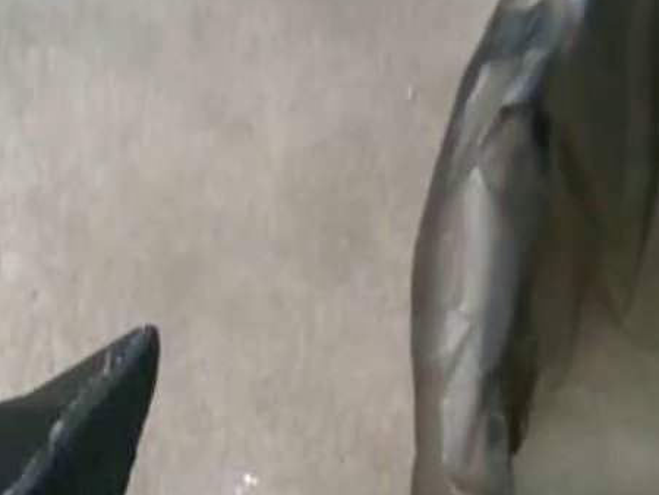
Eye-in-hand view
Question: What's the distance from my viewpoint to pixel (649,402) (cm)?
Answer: ~31.1 centimetres

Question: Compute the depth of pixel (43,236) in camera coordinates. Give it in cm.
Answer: ~40.8 centimetres

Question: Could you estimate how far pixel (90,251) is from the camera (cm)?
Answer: ~40.6 centimetres

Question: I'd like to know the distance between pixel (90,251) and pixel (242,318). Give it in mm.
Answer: ~89 millimetres

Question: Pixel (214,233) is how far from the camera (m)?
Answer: ~0.413 metres

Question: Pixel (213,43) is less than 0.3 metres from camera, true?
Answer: no

